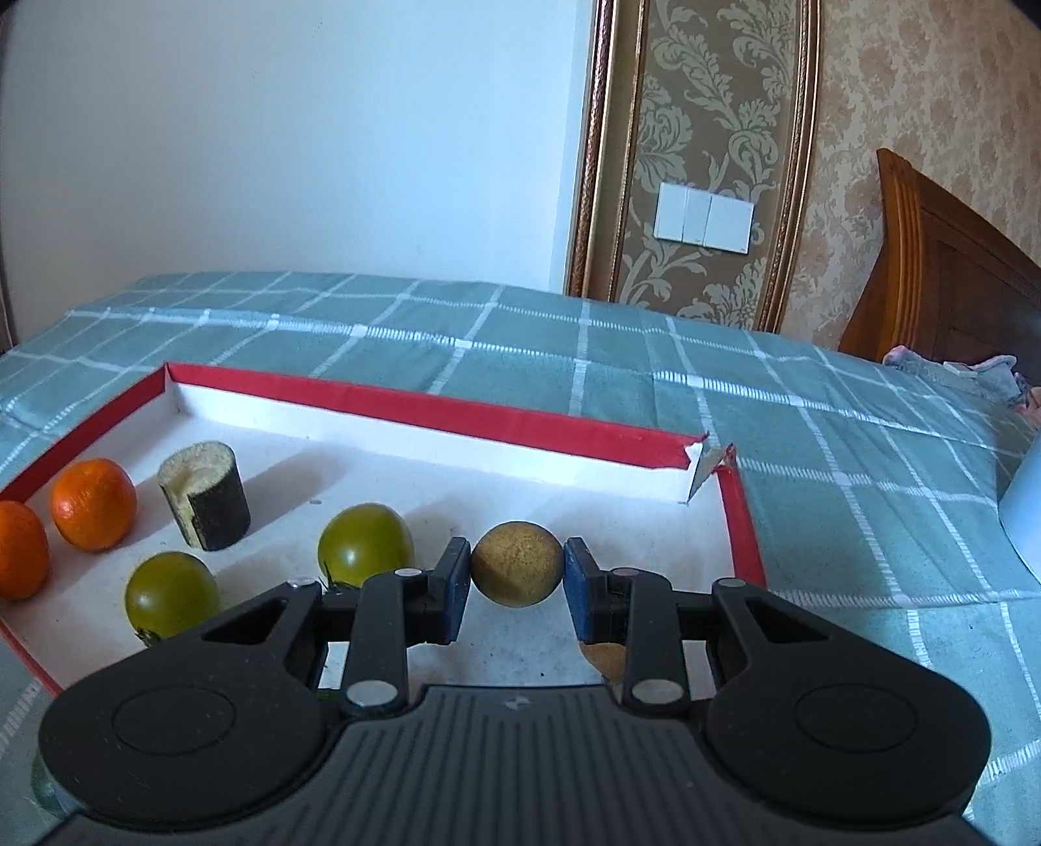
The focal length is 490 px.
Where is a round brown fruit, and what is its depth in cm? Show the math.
Position in the image: (518, 560)
Opposite edges: (517, 521), (517, 607)
Span in the image = 607 − 521 = 86 px
Real span ≈ 2.4 cm
Depth = focal length × real span / span in the image = 490 × 2.4 / 86 = 13.7 cm
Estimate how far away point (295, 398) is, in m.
0.24
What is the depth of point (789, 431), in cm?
30.1
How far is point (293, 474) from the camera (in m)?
0.22
